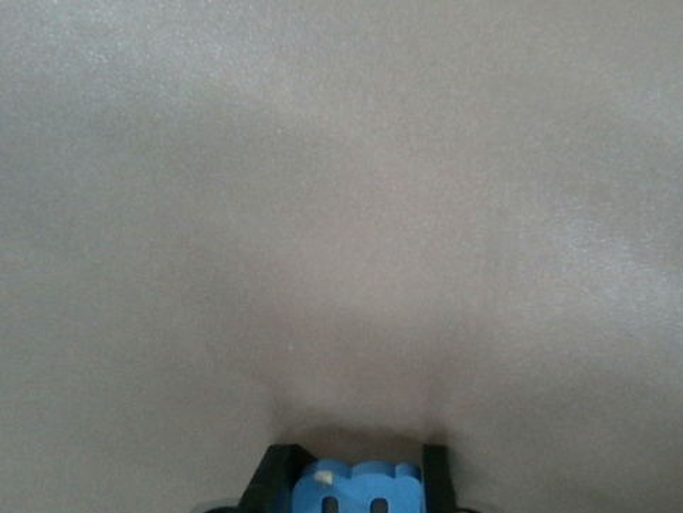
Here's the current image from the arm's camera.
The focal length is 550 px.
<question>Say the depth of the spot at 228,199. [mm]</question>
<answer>approx. 146 mm</answer>
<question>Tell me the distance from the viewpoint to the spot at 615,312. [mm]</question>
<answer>approx. 137 mm</answer>
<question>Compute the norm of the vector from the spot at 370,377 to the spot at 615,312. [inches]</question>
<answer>approx. 2.6 in</answer>
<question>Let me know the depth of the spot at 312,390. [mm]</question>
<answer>approx. 148 mm</answer>
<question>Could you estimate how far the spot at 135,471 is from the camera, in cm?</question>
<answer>approx. 15.5 cm</answer>
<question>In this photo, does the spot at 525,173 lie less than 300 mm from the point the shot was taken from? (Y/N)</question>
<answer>Y</answer>
